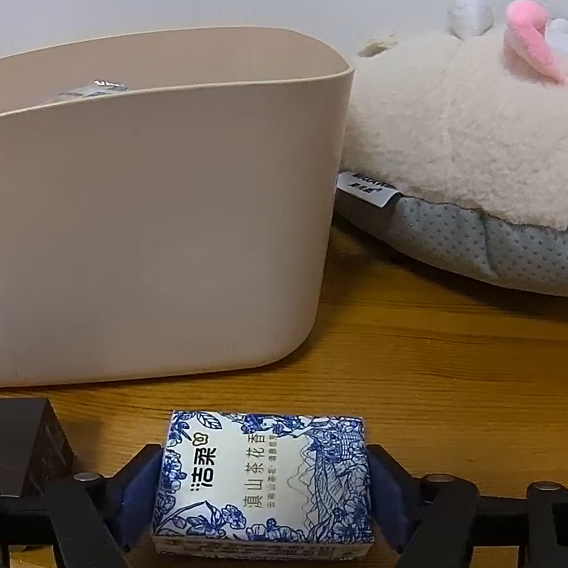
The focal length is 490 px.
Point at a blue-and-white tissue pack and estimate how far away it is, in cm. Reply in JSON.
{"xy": [250, 486], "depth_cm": 12.4}
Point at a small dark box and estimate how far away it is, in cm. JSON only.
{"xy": [13, 445], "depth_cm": 13.6}
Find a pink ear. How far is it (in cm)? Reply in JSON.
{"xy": [527, 19], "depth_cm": 14.8}
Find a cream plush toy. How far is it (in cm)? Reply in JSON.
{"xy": [541, 167], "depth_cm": 16.5}
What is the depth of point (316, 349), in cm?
21.5
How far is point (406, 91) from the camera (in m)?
0.198
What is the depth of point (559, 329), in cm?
22.6
